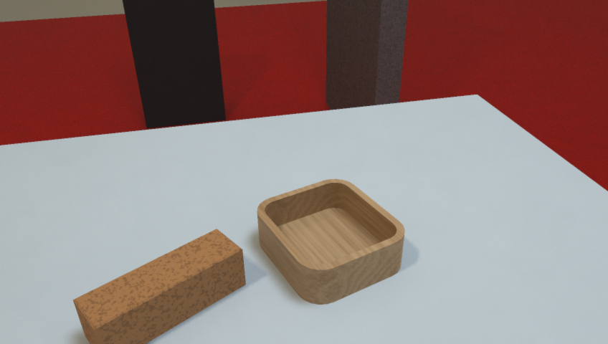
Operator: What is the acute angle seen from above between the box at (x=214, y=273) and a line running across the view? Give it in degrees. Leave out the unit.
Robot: 42
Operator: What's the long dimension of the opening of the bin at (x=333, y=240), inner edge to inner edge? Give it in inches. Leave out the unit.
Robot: 2.4
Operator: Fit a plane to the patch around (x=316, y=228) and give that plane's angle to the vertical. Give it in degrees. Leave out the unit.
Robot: 90
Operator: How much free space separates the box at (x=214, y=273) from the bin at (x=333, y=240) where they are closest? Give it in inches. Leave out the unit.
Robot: 0.8
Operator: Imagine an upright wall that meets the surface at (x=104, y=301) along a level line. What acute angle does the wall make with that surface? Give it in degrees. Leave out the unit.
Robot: 90
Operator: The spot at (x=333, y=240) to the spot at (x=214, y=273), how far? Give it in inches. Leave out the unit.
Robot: 3.0
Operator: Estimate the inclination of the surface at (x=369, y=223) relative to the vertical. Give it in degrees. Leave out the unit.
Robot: 0
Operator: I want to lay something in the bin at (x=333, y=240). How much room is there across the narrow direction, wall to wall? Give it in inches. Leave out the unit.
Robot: 2.2
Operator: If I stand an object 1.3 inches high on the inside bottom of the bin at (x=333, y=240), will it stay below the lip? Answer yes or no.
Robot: No.
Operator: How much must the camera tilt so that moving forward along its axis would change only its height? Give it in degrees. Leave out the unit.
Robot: 59
